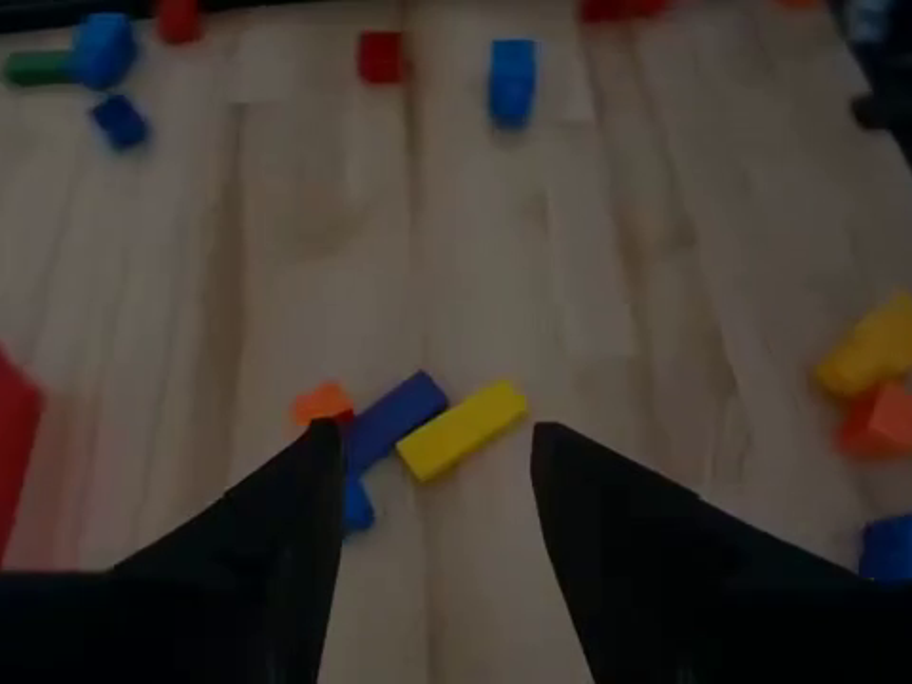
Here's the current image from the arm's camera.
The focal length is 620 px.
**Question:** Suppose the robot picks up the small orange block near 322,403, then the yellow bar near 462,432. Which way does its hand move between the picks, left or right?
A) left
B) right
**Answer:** B) right

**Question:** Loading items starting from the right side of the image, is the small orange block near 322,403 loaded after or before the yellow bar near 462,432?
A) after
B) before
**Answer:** A) after

